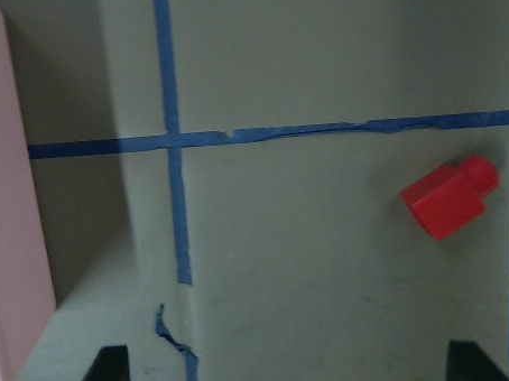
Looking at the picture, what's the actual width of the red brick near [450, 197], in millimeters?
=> It's about 40 mm across.
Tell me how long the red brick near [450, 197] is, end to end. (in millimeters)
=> Maybe 59 mm.
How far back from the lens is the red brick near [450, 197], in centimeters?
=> Around 32.7 cm.
